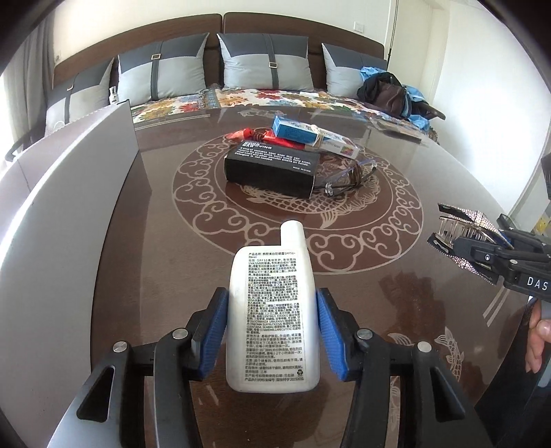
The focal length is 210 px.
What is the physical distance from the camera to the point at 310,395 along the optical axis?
11.0 centimetres

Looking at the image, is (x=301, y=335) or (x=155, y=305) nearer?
(x=301, y=335)

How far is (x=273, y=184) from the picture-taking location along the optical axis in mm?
230

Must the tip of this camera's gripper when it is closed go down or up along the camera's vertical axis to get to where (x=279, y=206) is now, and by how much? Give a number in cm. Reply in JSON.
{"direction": "up", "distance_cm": 6.9}

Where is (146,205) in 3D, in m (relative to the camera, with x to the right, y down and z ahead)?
(-0.143, -0.039, 0.214)

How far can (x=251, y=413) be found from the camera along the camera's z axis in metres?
0.100

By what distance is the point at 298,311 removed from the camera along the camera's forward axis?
0.347ft

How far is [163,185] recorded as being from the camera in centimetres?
23.9

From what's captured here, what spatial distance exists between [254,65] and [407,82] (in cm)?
177.3

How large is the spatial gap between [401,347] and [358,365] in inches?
0.95

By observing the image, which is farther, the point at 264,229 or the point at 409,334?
the point at 264,229

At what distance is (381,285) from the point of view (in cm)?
16.8

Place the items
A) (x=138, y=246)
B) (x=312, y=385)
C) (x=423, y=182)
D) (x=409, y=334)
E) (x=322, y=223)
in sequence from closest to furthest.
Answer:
(x=312, y=385), (x=409, y=334), (x=138, y=246), (x=322, y=223), (x=423, y=182)

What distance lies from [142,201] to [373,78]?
1.502 meters

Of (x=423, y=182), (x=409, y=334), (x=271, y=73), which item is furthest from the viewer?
(x=271, y=73)

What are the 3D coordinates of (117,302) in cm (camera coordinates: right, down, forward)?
(-12.6, 5.2, 13.8)

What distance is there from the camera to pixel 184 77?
2.727 ft

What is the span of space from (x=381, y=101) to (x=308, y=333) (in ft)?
4.747

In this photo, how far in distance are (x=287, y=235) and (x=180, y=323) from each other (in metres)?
0.099

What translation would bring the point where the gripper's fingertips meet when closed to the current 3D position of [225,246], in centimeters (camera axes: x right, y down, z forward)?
(-3.9, -2.8, 5.4)

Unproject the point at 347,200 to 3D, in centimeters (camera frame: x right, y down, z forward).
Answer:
(9.4, -4.7, 24.2)

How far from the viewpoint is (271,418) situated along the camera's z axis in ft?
0.323

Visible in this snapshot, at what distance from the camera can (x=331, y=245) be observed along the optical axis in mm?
194

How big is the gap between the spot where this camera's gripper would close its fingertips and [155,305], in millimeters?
91

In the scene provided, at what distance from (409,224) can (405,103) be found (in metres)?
1.309

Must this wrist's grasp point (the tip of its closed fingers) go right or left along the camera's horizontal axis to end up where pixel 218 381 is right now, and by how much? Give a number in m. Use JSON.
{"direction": "left", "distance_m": 0.033}

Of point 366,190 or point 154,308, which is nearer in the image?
point 154,308
